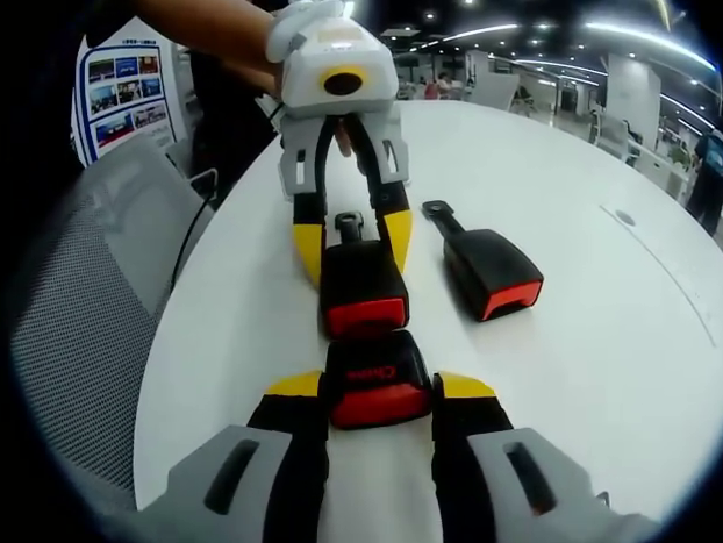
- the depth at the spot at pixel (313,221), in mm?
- 172 mm, roughly.
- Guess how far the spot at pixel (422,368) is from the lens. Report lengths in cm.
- That's 11.2 cm.
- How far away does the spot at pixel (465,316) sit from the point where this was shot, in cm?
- I'd estimate 15.3 cm.
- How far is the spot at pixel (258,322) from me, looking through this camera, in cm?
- It's 17.2 cm away.
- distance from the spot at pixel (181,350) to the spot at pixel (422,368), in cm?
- They're about 18.6 cm apart.
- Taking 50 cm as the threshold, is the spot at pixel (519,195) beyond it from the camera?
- No.
